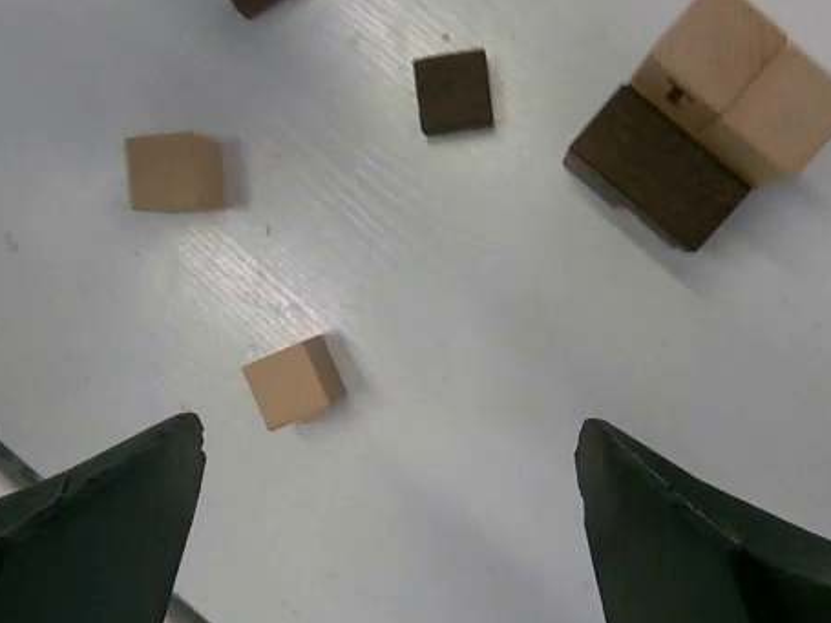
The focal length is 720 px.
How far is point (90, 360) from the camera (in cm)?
34.0
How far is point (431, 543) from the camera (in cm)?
32.8
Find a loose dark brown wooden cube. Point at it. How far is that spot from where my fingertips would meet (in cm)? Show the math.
Where the fingertips would meet: at (386, 432), depth ≈ 14.9 cm
Loose dark brown wooden cube: at (453, 92), depth ≈ 29.0 cm
Forward = object depth - fingertip depth = 29.0 - 14.9 = 14.1 cm
Right of the fingertips ≈ 2.2 cm
Down from the fingertips ≈ -12.0 cm
Total distance = √(forward² + right² + down²) = √(14.1² + 2.2² + (-12.0)²) = 18.6 cm
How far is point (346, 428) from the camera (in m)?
0.327
